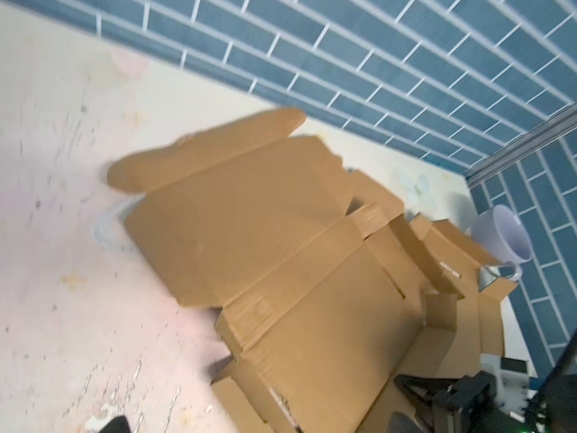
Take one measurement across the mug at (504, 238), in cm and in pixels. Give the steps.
Physical size ≈ 12.5 cm
Edges: (482, 213), (525, 262)
Size in pixels = √((525 − 482)² + (262 − 213)²) = 65 px
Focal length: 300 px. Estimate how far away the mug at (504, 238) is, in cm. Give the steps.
Distance from the camera = focal length × physical size / size in pixels = 300 × 12.5 / 65 = 57.7 cm
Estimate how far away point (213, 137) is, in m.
0.45
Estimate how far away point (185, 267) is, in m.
0.35
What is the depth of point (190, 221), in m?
0.38
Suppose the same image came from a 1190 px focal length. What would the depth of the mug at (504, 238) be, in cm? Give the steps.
Distance from the camera = focal length × physical size / size in pixels = 1190 × 12.5 / 65 = 228.8 cm
